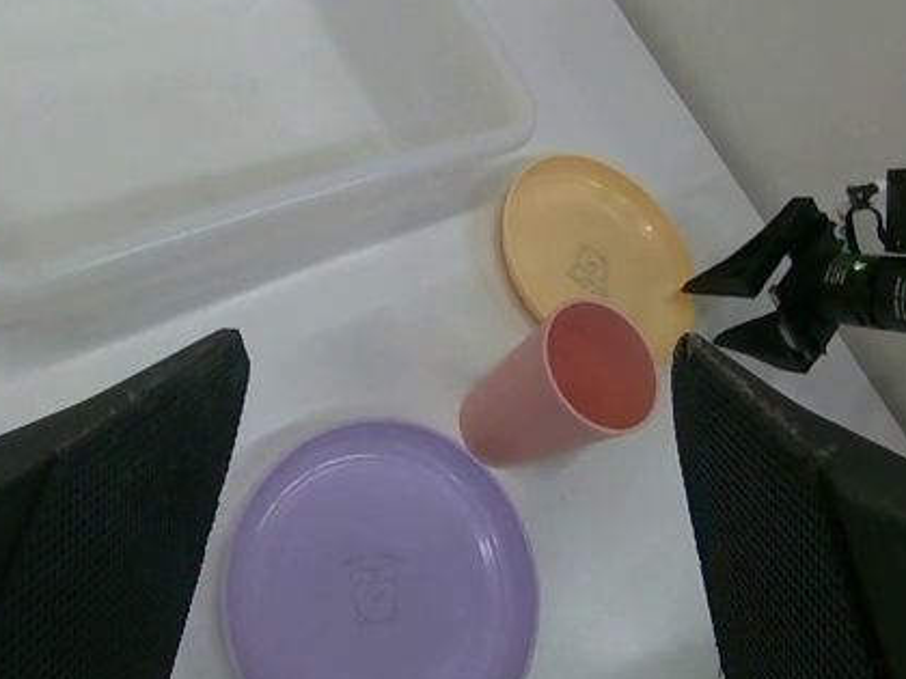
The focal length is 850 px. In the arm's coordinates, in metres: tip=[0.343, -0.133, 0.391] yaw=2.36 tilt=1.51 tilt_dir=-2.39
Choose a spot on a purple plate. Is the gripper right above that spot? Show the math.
Purple plate: at (380, 580)
Going straight down, the gripper lands at: (103, 657)
Gap right in the image ≈ 0.145 m
Gap up in the image ≈ 0.057 m
Image right, in the arm's axes = (cos(yaw), sin(yaw)) = (cos(2.36), sin(2.36)) = (-0.710, 0.704)
Image up, in the arm's axes = (-sin(yaw), cos(yaw)) = (-0.704, -0.710)
Move = gap right × image right + gap up × image up = 0.145 × (-0.710, 0.704) + 0.057 × (-0.704, -0.710) = (-0.143, 0.062) m
New position = tip + move = (0.343, -0.133) + (-0.143, 0.062) = (0.200, -0.071) m
Length of the move = √((-0.143)² + 0.062²) = 0.156 m
Lined up (within 0.02 m)? 0.156 ≥ 0.02, so no
